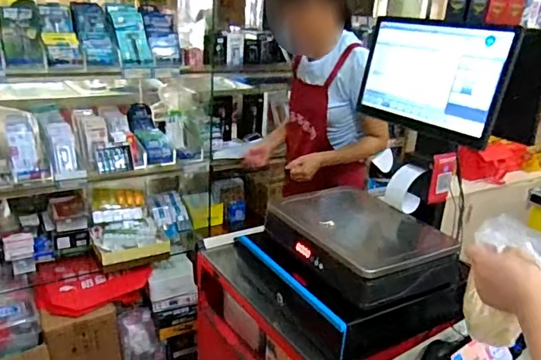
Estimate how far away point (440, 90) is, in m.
1.003
